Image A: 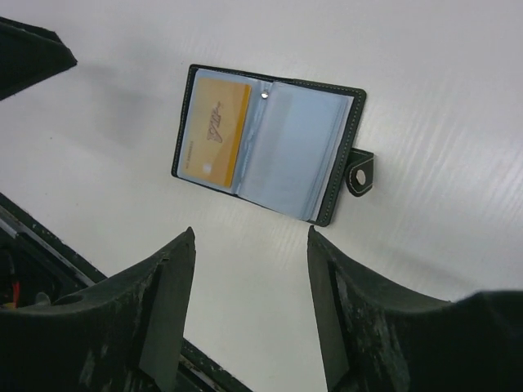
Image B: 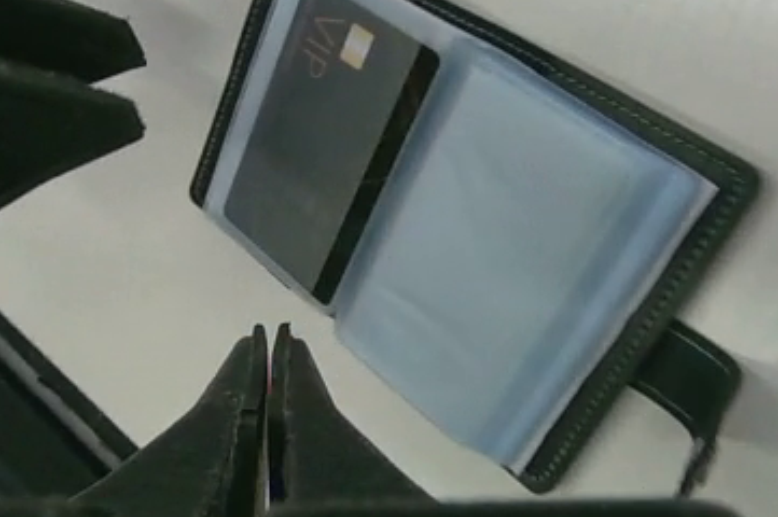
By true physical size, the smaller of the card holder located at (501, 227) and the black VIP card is the black VIP card.
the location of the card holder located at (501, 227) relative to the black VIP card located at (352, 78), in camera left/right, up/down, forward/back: 37 mm right, 43 mm down and 25 mm back
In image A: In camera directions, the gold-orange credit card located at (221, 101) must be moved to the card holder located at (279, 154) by 48 mm right, 46 mm down and 9 mm back.
